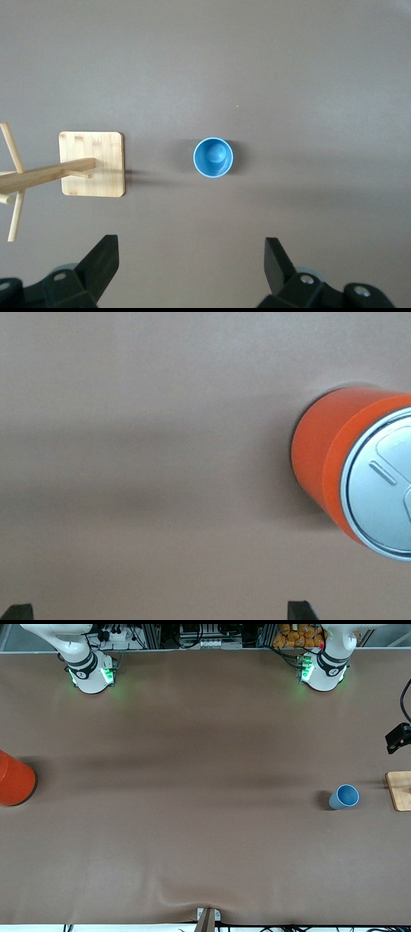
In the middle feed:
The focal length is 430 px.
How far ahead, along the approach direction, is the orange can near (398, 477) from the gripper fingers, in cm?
27 centimetres
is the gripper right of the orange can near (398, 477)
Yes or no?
no
